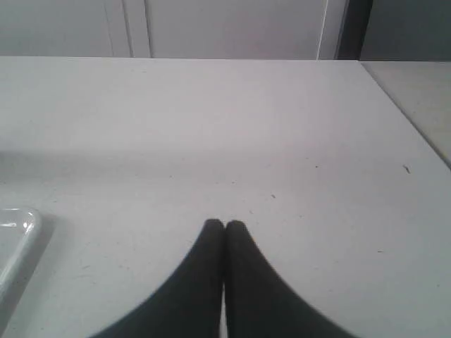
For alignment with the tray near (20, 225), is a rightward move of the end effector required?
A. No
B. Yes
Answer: A
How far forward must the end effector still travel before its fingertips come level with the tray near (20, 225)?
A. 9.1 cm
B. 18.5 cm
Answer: B
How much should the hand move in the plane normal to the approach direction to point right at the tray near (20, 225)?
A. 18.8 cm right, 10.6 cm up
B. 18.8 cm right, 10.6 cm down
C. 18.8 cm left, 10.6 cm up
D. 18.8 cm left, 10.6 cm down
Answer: D
